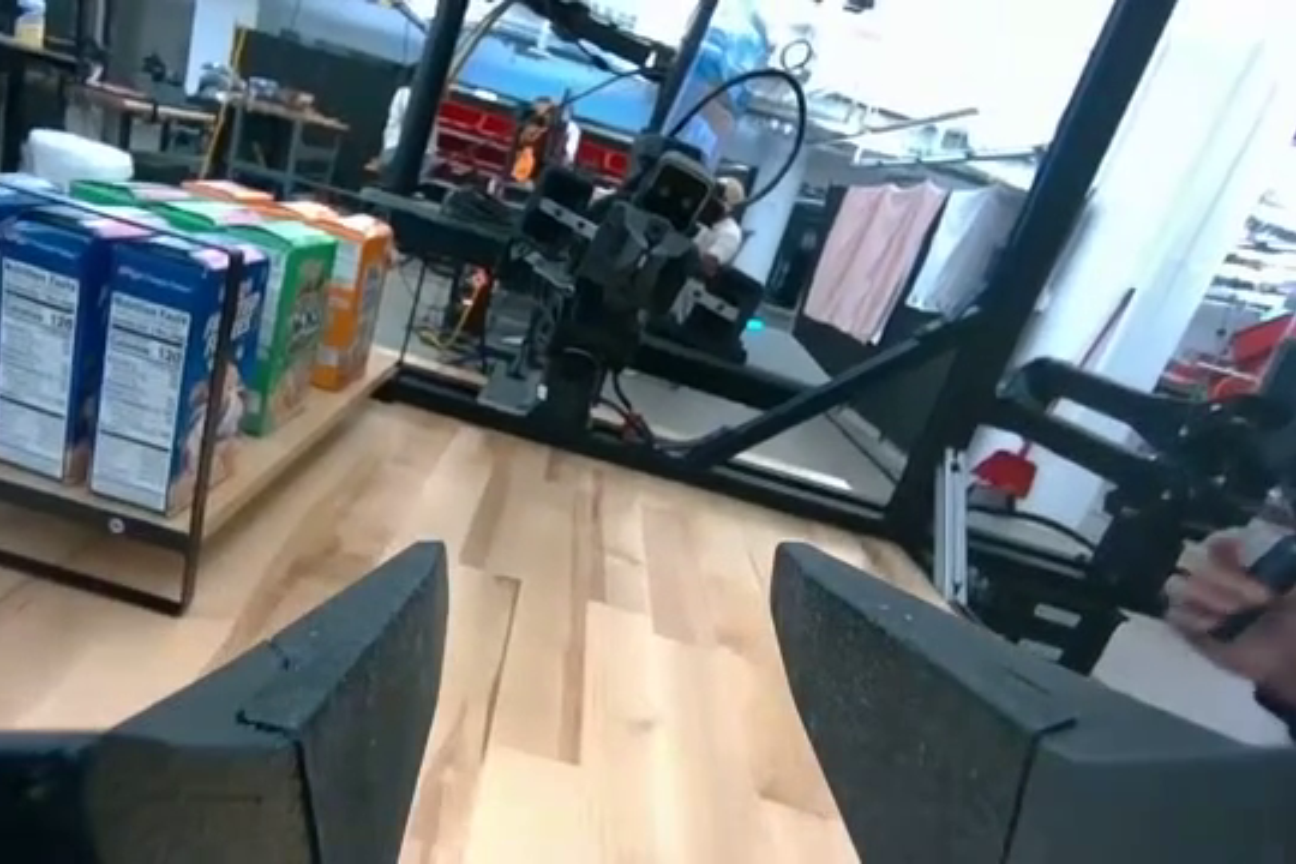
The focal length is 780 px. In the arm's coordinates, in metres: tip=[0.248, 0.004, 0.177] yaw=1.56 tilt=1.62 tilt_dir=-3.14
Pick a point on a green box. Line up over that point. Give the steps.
Green box: pixel (303, 250)
Going straight down, the gripper lands: below the image
Offset right in the image ≈ -0.155 m
Offset up in the image ≈ 0.375 m
Image right, in the arm's axes = (cos(yaw), sin(yaw)) = (cos(1.56), sin(1.56)) = (0.011, 1.000)
Image up, in the arm's axes = (-sin(yaw), cos(yaw)) = (-1.000, 0.011)
Move = offset right * image right + offset up * image up = -0.155 * (0.011, 1.000) + 0.375 * (-1.000, 0.011) = (-0.377, -0.151) m
New position = tip + move = (0.248, 0.004) + (-0.377, -0.151) = (-0.129, -0.147) m
Distance to move = sqrt((-0.377)^2 + (-0.151)^2) = 0.406 m
Already lined up (within 0.02 m)? 0.406 >= 0.02, so no
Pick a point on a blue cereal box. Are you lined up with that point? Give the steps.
Blue cereal box: pixel (159, 399)
Going straight down, the gripper lands: below the image
Offset right in the image ≈ -0.164 m
Offset up in the image ≈ 0.229 m
Image right, in the arm's axes = (cos(yaw), sin(yaw)) = (cos(1.56), sin(1.56)) = (0.011, 1.000)
Image up, in the arm's axes = (-sin(yaw), cos(yaw)) = (-1.000, 0.011)
Move = offset right * image right + offset up * image up = -0.164 * (0.011, 1.000) + 0.229 * (-1.000, 0.011) = (-0.231, -0.161) m
New position = tip + move = (0.248, 0.004) + (-0.231, -0.161) = (0.017, -0.157) m
Distance to move = sqrt((-0.231)^2 + (-0.161)^2) = 0.282 m
Lined up (within 0.02 m)? 0.282 >= 0.02, so no
